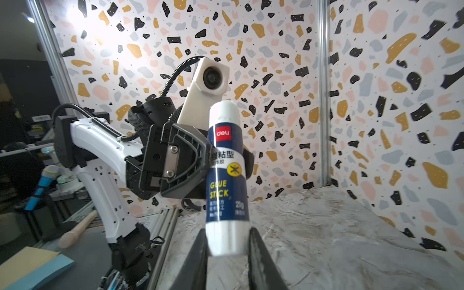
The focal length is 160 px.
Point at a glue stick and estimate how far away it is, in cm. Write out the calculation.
Position in the image: (228, 219)
Endpoints: (221, 101), (229, 255)
Size in pixels = sqrt((229 - 221)**2 + (255 - 101)**2) = 154 px
Real size ~ 8.8 cm
Distance = focal length * real size / size in pixels = 160 * 8.8 / 154 = 9.1 cm
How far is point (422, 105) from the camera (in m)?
0.404
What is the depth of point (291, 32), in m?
0.676
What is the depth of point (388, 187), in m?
0.515
